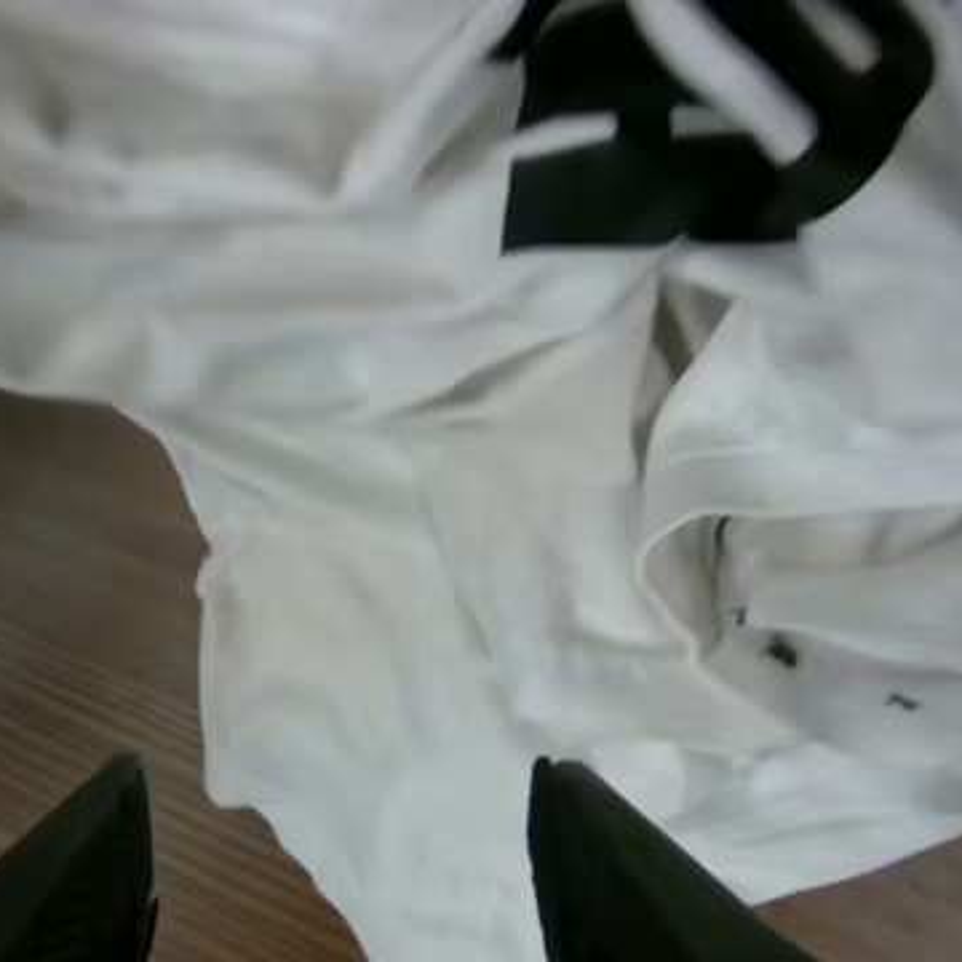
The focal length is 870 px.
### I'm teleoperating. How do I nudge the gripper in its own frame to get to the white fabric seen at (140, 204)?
left: 6.6 cm; up: 3.9 cm; forward: 19.1 cm

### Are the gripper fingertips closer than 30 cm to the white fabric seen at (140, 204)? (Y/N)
Y

